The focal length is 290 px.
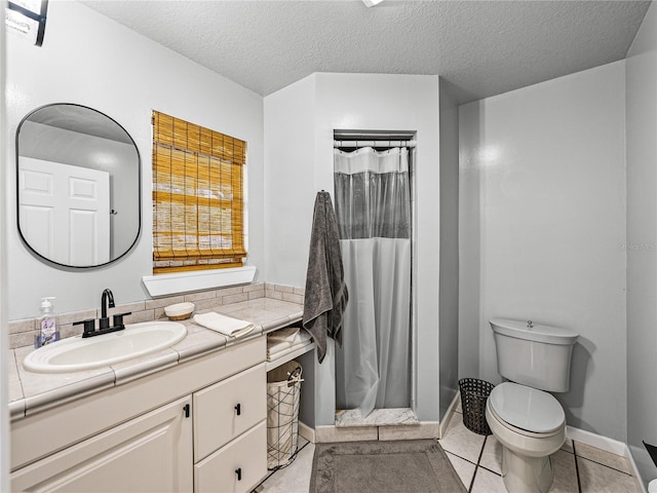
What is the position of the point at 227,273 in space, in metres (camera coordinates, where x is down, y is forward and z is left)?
(0.19, 2.01, 0.70)

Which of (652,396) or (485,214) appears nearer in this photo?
(652,396)

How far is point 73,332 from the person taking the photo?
1.36 meters

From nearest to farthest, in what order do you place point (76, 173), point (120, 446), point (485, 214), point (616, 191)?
1. point (120, 446)
2. point (76, 173)
3. point (616, 191)
4. point (485, 214)

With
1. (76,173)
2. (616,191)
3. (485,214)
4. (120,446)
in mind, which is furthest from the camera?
(485,214)

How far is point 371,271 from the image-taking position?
79.0 inches

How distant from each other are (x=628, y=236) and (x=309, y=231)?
1.97 meters

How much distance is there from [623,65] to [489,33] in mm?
995

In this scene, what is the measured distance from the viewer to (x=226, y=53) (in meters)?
1.76

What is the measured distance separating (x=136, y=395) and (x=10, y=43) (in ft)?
4.94

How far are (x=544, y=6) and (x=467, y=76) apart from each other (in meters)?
0.60

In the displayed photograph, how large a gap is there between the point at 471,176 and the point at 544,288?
3.23 ft

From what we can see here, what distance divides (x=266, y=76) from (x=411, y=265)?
64.6 inches

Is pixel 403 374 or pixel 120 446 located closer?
pixel 120 446

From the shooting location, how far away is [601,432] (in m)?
1.89

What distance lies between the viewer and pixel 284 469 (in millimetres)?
1701

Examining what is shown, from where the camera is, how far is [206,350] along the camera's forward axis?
4.13ft

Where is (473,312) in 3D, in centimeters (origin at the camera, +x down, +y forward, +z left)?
(53, 234, -117)

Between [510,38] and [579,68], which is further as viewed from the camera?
[579,68]

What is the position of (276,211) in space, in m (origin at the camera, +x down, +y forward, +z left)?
(-0.27, 2.19, 0.39)

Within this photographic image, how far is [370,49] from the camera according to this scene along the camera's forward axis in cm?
171

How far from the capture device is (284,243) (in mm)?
2145

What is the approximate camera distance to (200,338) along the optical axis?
1.32 meters
